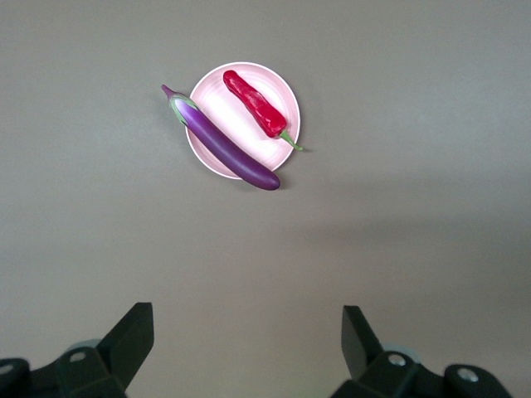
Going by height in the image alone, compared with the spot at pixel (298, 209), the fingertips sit lower.
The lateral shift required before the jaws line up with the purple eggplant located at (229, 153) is 53 millimetres left.
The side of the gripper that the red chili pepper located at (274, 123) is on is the right.
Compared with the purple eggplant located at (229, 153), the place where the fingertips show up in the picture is lower.
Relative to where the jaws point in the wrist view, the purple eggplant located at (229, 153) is 110 millimetres up.
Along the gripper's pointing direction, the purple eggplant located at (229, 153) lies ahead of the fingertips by 371 millimetres.
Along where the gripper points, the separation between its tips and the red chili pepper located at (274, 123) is 387 millimetres.
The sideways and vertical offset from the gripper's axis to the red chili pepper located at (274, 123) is 20 millimetres right and 160 millimetres up.
